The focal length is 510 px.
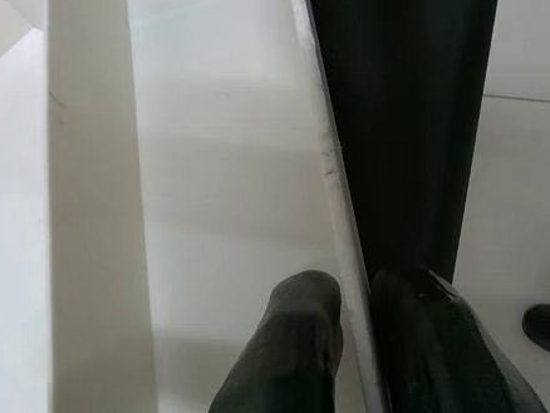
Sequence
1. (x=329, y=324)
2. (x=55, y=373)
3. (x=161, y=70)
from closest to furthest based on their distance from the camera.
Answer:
(x=329, y=324), (x=55, y=373), (x=161, y=70)

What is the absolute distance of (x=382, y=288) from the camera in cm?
8.2

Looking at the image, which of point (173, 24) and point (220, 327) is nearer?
point (220, 327)

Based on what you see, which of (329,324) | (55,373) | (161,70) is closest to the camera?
(329,324)

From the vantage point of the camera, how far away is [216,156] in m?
0.151

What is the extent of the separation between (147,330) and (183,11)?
0.106m

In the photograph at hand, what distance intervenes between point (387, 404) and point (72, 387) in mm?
72

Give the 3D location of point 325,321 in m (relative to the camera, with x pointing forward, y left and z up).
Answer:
(0.074, -0.008, -0.017)

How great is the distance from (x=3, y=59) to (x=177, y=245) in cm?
14.0

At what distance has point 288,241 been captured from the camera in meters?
0.132

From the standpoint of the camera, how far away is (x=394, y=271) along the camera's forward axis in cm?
8.2

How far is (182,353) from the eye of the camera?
129mm

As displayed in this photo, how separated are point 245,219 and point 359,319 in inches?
2.40

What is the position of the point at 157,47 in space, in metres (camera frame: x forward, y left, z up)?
(0.177, 0.039, 0.053)

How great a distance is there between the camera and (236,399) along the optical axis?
0.064m

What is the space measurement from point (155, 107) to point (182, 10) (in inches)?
1.42

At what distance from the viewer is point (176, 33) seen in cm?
17.6

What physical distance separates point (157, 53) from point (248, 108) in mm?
44

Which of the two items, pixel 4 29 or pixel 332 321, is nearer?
pixel 332 321

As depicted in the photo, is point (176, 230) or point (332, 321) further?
point (176, 230)

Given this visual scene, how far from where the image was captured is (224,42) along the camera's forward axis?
167 millimetres

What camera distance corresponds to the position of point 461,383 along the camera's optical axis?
0.060m

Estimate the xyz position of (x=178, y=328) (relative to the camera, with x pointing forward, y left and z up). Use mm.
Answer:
(132, 25, -32)
